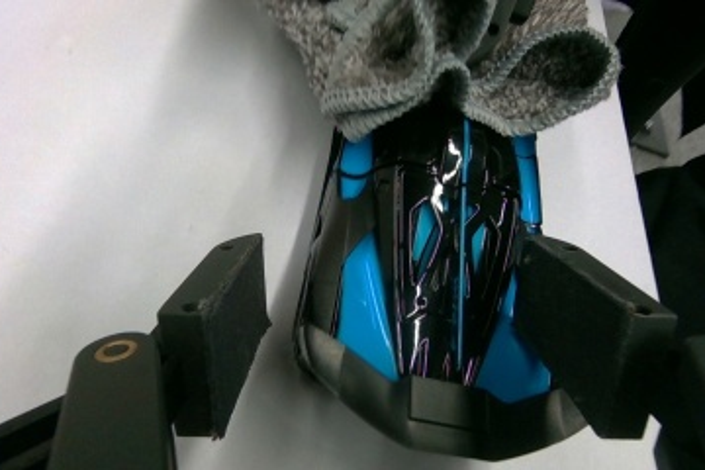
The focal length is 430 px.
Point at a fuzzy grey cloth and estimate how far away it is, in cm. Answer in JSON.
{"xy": [386, 49], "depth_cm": 11.2}
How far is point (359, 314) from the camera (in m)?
0.086
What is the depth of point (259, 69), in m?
0.158
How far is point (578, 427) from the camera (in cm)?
8.4
